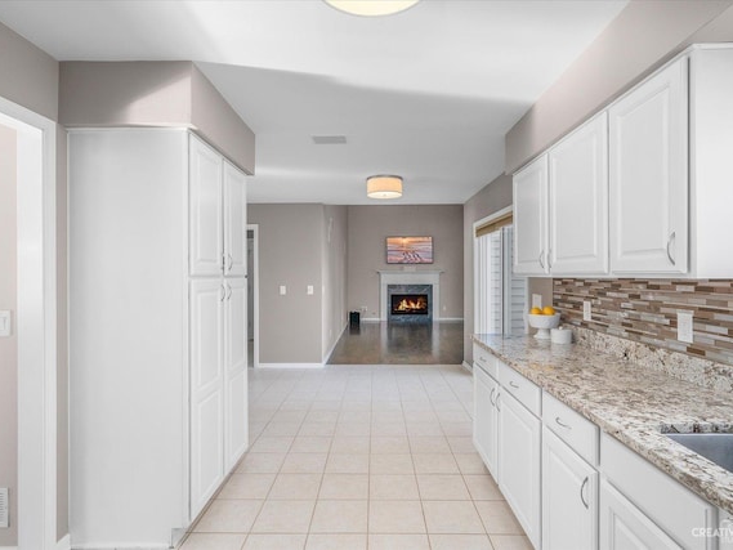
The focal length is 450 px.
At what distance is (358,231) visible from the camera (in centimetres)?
1181

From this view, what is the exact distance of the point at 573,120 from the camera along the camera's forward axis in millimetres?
2226

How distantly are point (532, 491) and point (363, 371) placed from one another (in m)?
4.30

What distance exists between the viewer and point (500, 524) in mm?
2428

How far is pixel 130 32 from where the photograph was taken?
199 cm

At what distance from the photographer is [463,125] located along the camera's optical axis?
326 cm

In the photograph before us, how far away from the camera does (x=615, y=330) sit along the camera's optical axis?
2.43 metres

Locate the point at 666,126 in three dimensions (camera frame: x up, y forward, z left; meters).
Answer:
(0.51, 1.53, -1.04)

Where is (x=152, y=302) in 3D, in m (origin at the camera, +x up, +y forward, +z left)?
(-0.14, 2.28, 1.07)

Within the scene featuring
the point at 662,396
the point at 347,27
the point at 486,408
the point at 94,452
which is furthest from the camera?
the point at 486,408

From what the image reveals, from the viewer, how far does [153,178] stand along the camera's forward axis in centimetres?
229

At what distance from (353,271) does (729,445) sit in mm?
10647

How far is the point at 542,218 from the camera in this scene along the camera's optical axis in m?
2.67

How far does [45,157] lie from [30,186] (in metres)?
0.15

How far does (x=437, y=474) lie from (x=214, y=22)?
2888 millimetres

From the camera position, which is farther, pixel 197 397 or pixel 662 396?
pixel 197 397

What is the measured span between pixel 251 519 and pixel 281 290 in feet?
13.5

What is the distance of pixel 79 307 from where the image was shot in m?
2.29

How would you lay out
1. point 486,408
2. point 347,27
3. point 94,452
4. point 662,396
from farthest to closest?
point 486,408, point 94,452, point 347,27, point 662,396

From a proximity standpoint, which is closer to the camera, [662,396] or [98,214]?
[662,396]

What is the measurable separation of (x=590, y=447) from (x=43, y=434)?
2.36 metres

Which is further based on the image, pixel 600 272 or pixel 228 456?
pixel 228 456

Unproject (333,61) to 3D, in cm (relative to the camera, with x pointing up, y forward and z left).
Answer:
(107, 224, 17)
